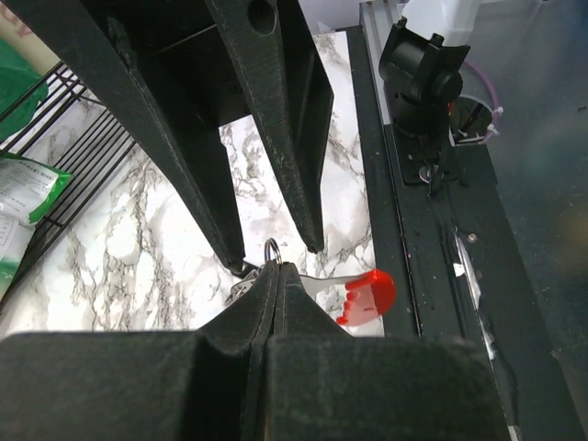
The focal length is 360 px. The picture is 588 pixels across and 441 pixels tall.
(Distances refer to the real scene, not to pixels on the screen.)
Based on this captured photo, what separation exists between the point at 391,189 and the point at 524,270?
0.177 metres

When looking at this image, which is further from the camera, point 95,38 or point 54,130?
point 54,130

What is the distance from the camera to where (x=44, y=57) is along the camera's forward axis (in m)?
0.430

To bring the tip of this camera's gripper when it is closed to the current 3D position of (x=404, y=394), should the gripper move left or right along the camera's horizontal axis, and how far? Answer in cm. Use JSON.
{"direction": "right", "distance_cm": 1.6}

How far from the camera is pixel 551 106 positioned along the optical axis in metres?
0.491

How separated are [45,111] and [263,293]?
0.702 metres

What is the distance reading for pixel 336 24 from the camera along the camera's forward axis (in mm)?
682

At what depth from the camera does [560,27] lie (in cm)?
56.2

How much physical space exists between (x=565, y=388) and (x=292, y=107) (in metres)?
0.383

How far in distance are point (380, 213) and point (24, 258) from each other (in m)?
0.486

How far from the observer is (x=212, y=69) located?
5.84 inches

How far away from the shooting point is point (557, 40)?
54.8cm

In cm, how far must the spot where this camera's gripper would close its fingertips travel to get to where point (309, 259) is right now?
29.0

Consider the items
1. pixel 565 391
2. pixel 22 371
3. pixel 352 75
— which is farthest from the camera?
pixel 352 75

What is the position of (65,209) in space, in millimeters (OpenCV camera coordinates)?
(-336, -23, 520)

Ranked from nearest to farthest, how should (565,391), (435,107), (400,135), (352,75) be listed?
(565,391) < (435,107) < (400,135) < (352,75)

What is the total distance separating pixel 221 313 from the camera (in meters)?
0.092

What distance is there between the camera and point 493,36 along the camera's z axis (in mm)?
573

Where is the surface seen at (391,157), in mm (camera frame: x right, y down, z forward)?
(130, -92, 491)

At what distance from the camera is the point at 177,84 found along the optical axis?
144 mm

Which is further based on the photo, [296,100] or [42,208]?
[42,208]

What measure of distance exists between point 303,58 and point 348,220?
329mm

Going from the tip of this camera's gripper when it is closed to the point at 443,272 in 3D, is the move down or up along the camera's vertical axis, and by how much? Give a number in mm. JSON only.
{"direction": "down", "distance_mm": 35}

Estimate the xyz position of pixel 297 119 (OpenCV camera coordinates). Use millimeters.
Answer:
(0, -37, 126)

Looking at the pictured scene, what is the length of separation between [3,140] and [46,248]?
0.514ft

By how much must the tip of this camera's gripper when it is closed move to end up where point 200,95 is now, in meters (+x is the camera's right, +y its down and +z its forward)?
(-0.036, -0.076, 0.009)

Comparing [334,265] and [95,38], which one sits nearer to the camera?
[95,38]
